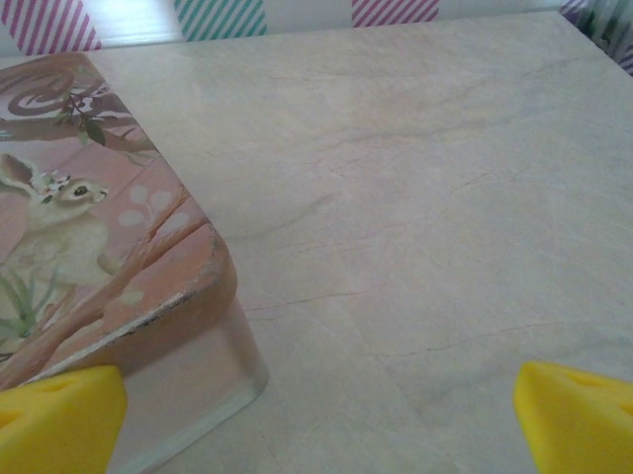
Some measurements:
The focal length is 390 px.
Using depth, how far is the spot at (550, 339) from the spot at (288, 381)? 11.7 cm.
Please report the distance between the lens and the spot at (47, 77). 17.3 cm.
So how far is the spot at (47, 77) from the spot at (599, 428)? 22.5 cm.
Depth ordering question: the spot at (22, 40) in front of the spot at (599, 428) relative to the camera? No.
